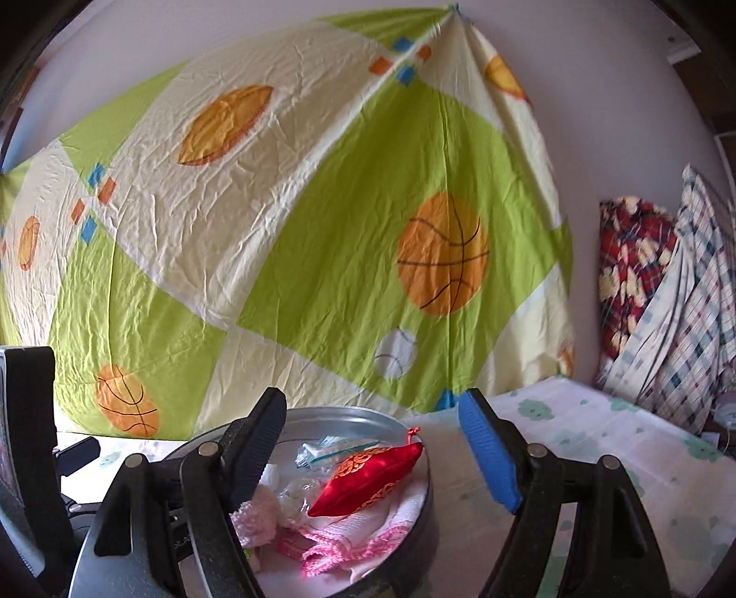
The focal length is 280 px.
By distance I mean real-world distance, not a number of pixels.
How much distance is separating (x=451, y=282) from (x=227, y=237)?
305 millimetres

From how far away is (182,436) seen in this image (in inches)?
14.58

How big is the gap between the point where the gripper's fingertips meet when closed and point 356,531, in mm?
99

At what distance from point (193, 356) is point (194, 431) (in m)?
0.144

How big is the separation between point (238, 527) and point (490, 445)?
17.3 cm

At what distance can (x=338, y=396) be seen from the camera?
0.388 m

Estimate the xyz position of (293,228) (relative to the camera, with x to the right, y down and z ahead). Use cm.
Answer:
(-9.7, -11.0, 33.3)

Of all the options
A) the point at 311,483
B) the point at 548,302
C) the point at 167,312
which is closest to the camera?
the point at 311,483

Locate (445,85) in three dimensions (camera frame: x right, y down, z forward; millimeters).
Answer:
(122, -376, 333)

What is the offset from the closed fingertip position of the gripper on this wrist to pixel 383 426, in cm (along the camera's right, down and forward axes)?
(1.2, 8.1, 16.0)

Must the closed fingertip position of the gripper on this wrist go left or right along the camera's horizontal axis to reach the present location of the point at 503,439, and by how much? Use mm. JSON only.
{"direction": "right", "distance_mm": 41}

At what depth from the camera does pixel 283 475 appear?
0.908 feet

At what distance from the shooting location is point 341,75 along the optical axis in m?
0.307

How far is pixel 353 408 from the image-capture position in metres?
0.311

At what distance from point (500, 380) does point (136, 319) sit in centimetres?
56.0

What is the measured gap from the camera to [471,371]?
392mm

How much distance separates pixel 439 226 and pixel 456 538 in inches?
14.04

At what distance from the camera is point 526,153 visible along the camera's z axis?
345 millimetres

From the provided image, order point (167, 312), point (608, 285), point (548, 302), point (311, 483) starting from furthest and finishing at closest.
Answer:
point (608, 285)
point (548, 302)
point (167, 312)
point (311, 483)

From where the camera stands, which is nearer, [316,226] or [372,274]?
[316,226]

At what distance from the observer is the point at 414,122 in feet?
1.120

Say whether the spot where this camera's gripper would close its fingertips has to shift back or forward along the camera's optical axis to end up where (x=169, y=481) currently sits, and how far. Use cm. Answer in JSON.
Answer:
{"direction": "back", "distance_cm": 7.4}

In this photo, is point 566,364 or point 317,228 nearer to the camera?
point 317,228

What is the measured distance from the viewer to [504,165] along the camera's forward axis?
34.3cm

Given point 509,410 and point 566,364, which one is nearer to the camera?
point 509,410

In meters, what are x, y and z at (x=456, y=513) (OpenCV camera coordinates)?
(0.074, 0.172, 0.195)

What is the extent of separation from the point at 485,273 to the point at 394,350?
168 mm
